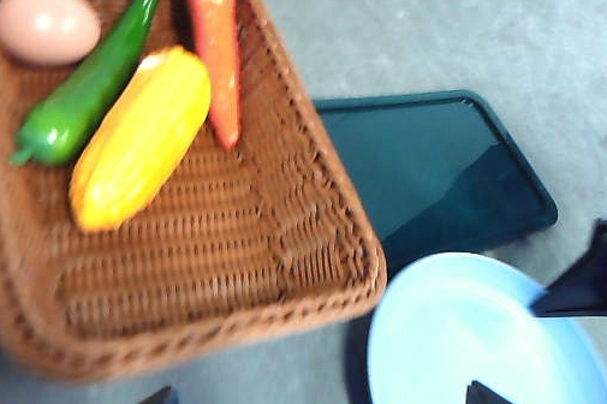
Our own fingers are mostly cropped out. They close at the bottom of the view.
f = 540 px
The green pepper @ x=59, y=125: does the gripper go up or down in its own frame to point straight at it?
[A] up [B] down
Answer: A
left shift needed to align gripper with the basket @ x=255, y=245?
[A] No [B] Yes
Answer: B
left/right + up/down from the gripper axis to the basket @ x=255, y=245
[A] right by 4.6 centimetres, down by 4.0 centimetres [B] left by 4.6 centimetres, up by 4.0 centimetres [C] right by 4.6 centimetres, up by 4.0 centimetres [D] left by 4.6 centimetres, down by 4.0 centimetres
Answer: D
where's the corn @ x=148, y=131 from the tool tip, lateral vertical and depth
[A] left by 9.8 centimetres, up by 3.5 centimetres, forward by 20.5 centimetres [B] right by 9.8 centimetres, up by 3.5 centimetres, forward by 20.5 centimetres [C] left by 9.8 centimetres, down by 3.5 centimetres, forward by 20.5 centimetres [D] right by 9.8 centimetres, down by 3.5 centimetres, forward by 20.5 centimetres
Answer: A
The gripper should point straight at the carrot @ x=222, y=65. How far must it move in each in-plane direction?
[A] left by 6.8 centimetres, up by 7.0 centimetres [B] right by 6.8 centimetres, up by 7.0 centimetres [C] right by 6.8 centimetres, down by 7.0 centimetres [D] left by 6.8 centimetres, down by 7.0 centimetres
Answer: A
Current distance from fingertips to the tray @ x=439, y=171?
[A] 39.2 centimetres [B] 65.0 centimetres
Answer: A
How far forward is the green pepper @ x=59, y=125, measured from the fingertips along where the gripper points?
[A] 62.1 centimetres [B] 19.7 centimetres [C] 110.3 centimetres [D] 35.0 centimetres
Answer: B
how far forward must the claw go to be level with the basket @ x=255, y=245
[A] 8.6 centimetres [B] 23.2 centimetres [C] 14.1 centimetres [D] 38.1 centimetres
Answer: B
